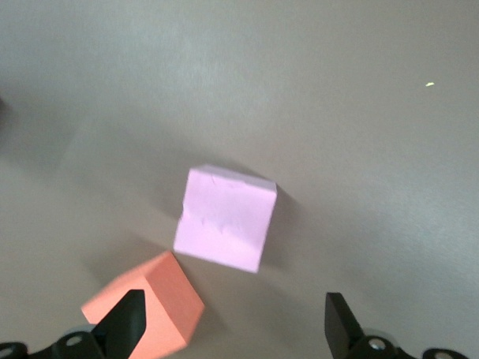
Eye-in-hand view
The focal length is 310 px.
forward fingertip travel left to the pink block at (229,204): 52 mm
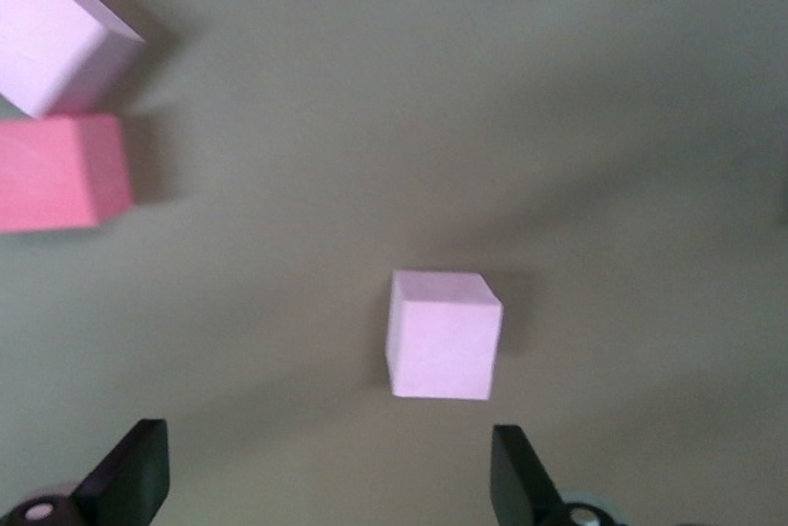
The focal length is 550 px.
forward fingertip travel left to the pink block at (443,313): 161 mm
